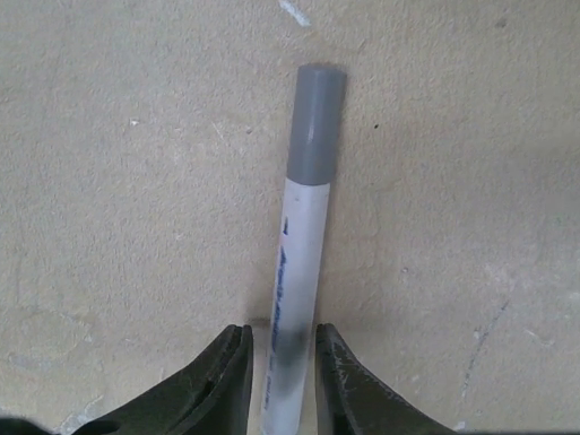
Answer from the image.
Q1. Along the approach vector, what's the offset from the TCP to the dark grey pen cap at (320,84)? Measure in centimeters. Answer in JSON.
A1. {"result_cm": 3.6}

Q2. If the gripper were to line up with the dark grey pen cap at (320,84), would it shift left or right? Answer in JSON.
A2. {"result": "right"}

